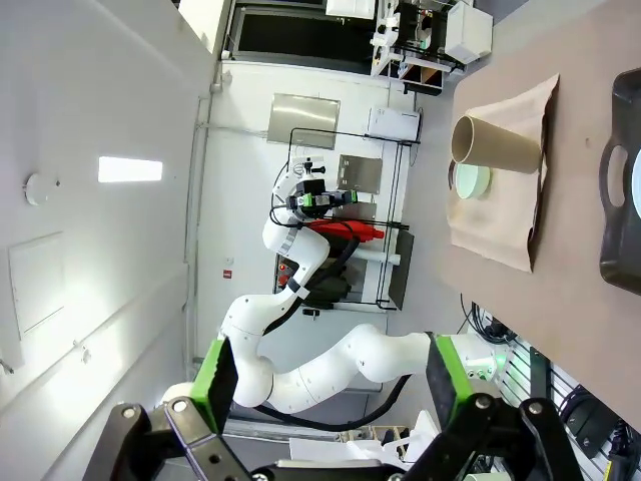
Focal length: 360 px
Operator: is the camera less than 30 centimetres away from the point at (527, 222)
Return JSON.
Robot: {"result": false}
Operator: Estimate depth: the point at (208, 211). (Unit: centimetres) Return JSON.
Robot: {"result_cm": 434.0}
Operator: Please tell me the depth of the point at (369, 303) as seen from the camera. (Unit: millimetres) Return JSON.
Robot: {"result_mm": 4402}
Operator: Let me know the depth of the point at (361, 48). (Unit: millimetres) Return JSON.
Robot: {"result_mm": 3862}
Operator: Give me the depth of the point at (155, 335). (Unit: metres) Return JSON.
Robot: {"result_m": 3.157}
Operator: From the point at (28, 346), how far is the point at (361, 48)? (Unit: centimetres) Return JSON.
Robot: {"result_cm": 428.5}
